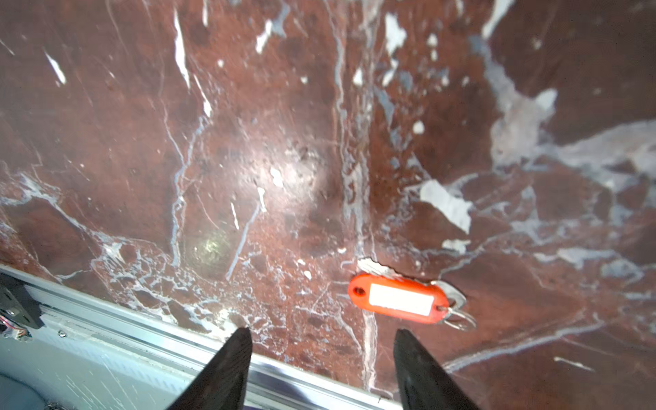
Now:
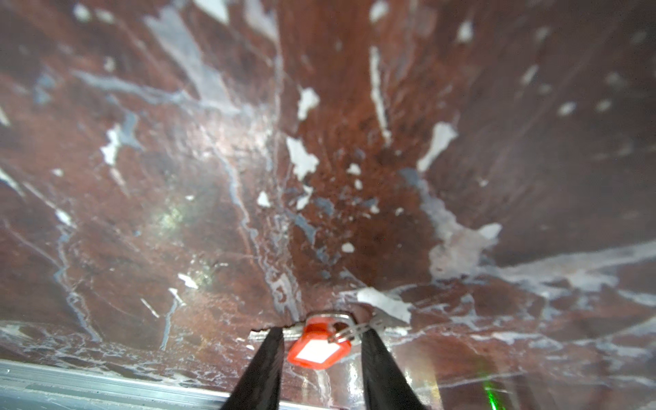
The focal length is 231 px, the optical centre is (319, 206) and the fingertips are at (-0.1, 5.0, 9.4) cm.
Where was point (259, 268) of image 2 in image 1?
[339, 157]
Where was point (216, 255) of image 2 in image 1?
[307, 143]
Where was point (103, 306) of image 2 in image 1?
[197, 214]
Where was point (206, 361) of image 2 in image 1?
[260, 299]
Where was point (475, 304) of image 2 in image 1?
[536, 201]
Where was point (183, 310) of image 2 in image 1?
[261, 217]
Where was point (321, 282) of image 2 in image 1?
[390, 174]
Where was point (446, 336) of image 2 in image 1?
[506, 255]
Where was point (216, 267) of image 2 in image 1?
[304, 158]
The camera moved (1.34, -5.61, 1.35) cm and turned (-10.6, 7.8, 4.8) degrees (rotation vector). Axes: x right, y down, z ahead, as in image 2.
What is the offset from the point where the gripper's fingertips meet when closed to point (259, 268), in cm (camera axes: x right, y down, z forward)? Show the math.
Same point in image 1: (339, 157)
Lens distortion: small
With the camera's turn undone = (339, 157) rotated by (10.6, -7.8, -4.8) degrees = (301, 110)
Shift in y = 110 - 268 = -158 px
Pixels from centre = 110 - 206 = -96 px
Depth = (focal length · move down - pixels from centre · move ahead) / shift = (231 · (-5.61) - (-96) · 1.35) / (-158) = (-1295.91 - (-129.6)) / (-158) = -1166.31 / (-158) = 7.4 cm
Right of the camera = (x - centre x) · depth / focal length = (259 - 319) · 7.4 / 231 = -1.9 cm
Down from the camera = (y - centre y) · depth / focal length = (268 - 206) · 7.4 / 231 = 2.0 cm
From the fingertips = (right, down, depth) - fingertips = (-1.9, 2.0, 7.4) - (-0.1, 5.0, 9.4) = (-1.8, -3.0, -2.0) cm
Between the fingers? no
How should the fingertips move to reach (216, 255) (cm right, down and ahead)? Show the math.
Same point in image 1: (307, 143)
Lens distortion: small
With the camera's turn undone = (307, 143) rotated by (10.6, -7.8, -4.8) degrees = (265, 95)
Shift in y = 95 - 255 = -160 px
Pixels from centre = 95 - 206 = -111 px
Depth = (focal length · move down - pixels from centre · move ahead) / shift = (231 · (-5.61) - (-111) · 1.35) / (-160) = (-1295.91 - (-149.85)) / (-160) = -1146.06 / (-160) = 7.2 cm
Right of the camera = (x - centre x) · depth / focal length = (216 - 319) · 7.2 / 231 = -3.2 cm
Down from the camera = (y - centre y) · depth / focal length = (255 - 206) · 7.2 / 231 = 1.5 cm
From the fingertips = (right, down, depth) - fingertips = (-3.2, 1.5, 7.2) - (-0.1, 5.0, 9.4) = (-3.1, -3.5, -2.2) cm
Between the fingers? no
